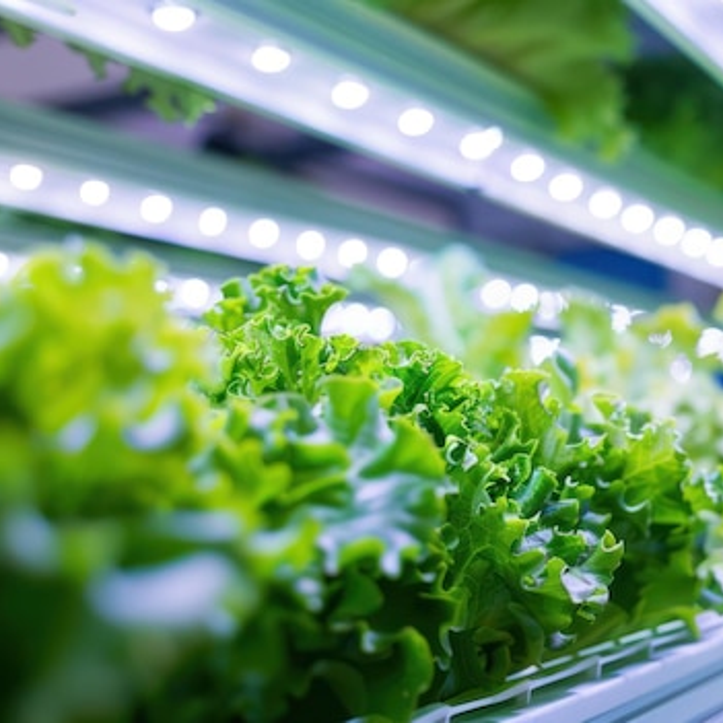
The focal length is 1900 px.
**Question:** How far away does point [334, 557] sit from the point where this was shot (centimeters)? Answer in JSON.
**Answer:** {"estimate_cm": 64.1}

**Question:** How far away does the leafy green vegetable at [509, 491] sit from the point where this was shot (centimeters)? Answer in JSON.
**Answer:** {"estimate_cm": 76.1}

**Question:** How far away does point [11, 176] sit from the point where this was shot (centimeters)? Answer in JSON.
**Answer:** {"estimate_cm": 94.6}

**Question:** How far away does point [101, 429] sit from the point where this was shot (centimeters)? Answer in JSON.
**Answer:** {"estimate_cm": 59.0}

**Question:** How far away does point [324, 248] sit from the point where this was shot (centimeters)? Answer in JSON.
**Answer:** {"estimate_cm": 110.9}

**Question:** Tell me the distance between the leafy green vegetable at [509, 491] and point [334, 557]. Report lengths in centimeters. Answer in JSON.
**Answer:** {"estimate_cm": 13.1}

